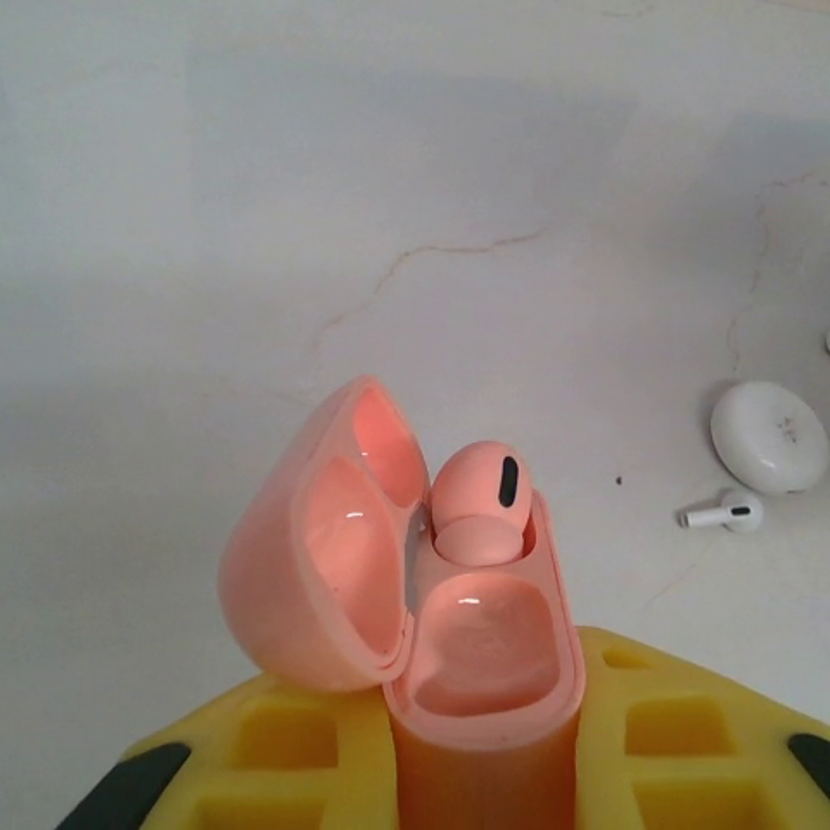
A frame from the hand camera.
[request] With the gripper opened to 1 inch, will the round white case at pixel (770, 436) fit between the fingers?
[A] No [B] Yes
[reply] A
[request] Is the round white case at pixel (770, 436) farther from the camera than the salmon-pink charging case at pixel (486, 761), or is it the other way around?
[A] the salmon-pink charging case [B] the round white case
[reply] B
